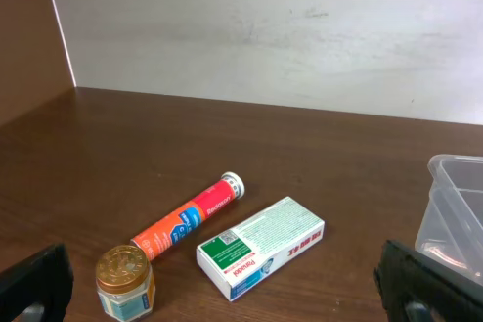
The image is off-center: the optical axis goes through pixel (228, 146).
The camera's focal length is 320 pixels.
Query: Output the position of the jar relative to the camera: x, y, z in metres, axes x right, y down, z forward.
Result: (-0.074, 0.099, 0.229)
